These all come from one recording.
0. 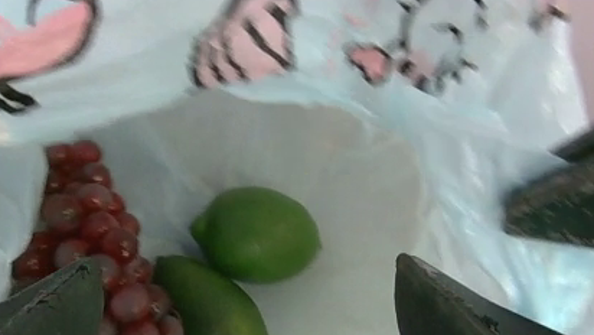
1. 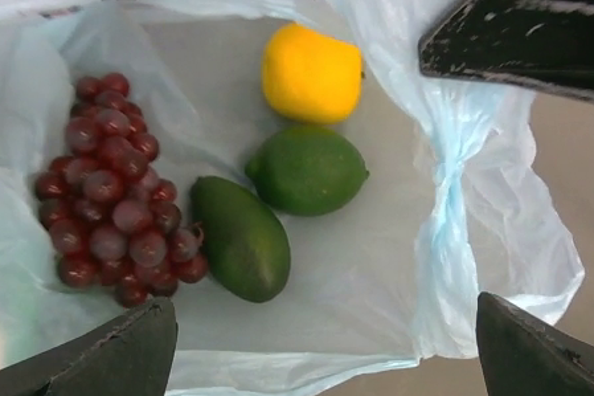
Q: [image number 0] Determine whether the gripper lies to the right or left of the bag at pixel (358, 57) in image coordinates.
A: left
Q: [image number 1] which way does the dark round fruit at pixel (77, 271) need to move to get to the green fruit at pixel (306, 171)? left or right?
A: right
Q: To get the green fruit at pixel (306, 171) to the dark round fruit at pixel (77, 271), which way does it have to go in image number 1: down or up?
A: down
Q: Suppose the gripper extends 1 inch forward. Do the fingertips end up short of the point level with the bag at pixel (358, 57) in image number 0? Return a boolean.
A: true
